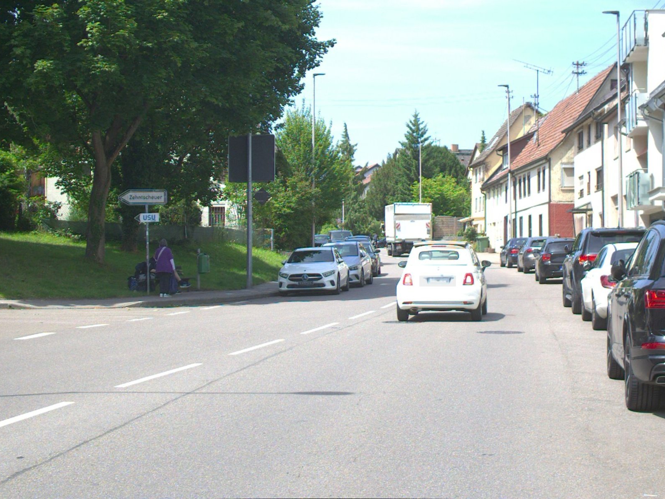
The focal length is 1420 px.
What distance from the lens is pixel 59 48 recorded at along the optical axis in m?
36.6

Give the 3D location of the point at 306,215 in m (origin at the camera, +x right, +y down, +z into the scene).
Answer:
(-1.31, -1.72, 72.37)

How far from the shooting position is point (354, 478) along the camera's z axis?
9258mm

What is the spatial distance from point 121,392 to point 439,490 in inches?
236

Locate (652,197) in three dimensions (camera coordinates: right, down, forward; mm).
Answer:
(11084, -1799, 49400)

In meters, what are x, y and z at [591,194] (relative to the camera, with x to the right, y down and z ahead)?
(13.27, -2.79, 72.98)

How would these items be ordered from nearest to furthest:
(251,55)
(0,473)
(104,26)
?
1. (0,473)
2. (104,26)
3. (251,55)

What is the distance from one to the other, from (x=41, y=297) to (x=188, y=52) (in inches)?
292

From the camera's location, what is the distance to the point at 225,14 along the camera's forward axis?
38569mm

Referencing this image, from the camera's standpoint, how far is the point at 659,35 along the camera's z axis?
4944cm

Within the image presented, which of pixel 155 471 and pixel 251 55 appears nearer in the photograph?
pixel 155 471

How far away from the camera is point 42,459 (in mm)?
9903

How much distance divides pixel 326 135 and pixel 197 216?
53.1 feet

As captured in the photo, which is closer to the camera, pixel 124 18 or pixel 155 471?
pixel 155 471

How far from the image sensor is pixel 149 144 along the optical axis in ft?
167

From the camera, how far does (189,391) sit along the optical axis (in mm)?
14346

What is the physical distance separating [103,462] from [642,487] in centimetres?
365

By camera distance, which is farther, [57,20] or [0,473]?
[57,20]

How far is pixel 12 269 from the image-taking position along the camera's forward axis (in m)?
38.5

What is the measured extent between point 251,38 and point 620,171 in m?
25.9

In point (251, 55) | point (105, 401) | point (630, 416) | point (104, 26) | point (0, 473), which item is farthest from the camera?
point (251, 55)

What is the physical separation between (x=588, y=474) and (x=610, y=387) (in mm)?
5669

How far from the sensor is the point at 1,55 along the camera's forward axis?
38116 mm
